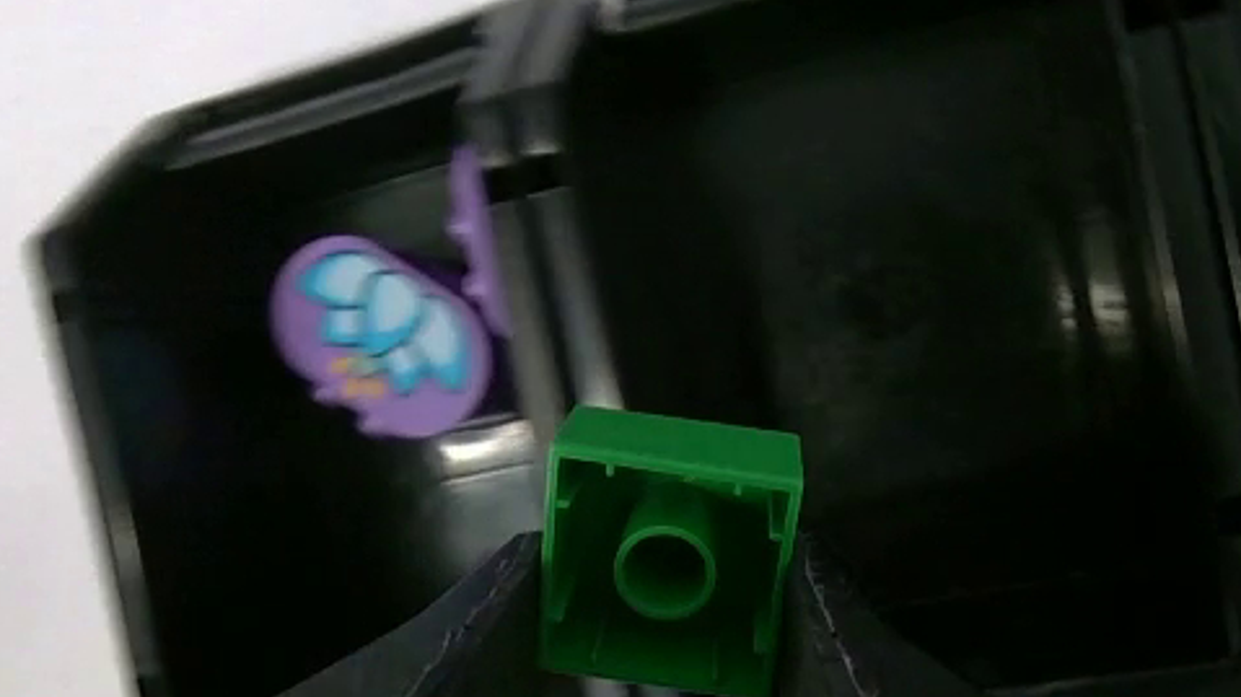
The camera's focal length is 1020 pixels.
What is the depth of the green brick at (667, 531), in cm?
14.3
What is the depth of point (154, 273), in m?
0.25
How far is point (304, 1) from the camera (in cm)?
28.8
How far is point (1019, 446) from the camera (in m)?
0.26
